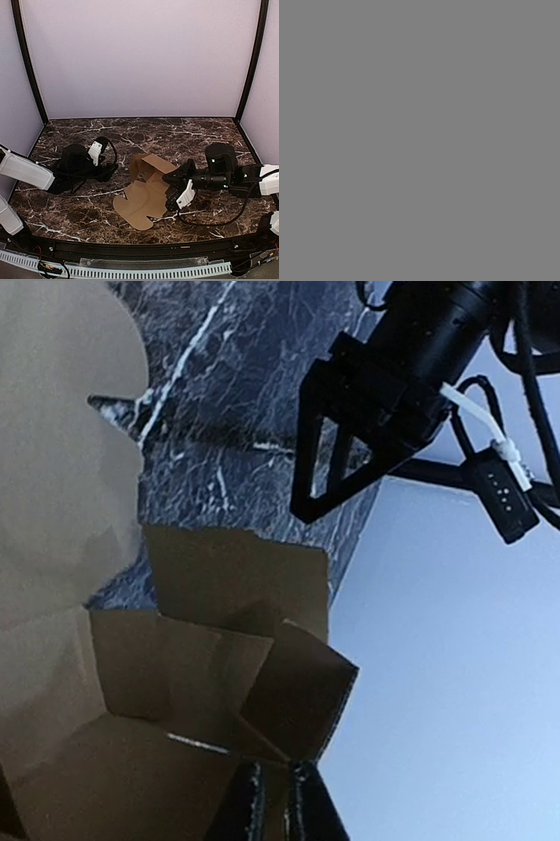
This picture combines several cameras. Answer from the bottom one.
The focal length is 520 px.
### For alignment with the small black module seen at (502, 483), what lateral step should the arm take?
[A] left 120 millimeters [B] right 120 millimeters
B

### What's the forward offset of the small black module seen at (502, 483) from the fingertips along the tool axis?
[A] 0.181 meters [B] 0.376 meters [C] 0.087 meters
A

